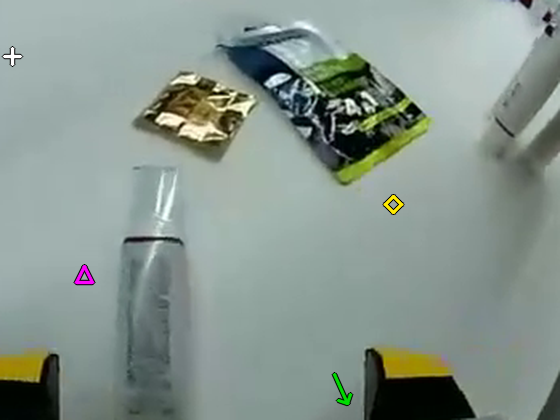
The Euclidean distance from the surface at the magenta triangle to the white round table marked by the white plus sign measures 22.9 centimetres.
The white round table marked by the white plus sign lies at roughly 21.2 centimetres from the camera.
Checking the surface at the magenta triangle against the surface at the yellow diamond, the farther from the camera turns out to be the surface at the yellow diamond.
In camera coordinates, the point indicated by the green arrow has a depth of 15.2 centimetres.
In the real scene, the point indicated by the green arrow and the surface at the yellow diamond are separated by 12.6 centimetres, point to point.
